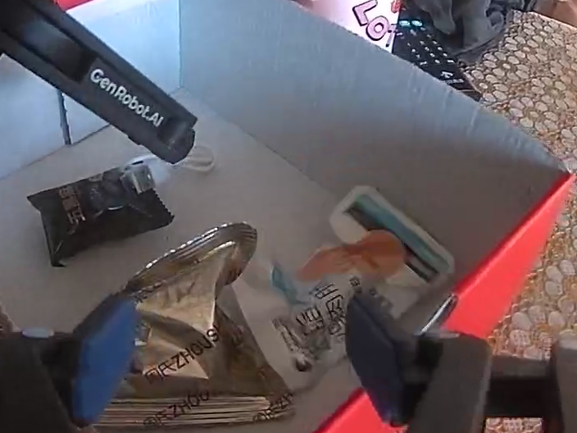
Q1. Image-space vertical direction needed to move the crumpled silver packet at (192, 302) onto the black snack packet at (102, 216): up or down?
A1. up

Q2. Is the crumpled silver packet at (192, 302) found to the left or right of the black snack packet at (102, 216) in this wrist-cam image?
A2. right

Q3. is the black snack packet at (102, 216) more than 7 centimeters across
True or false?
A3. false

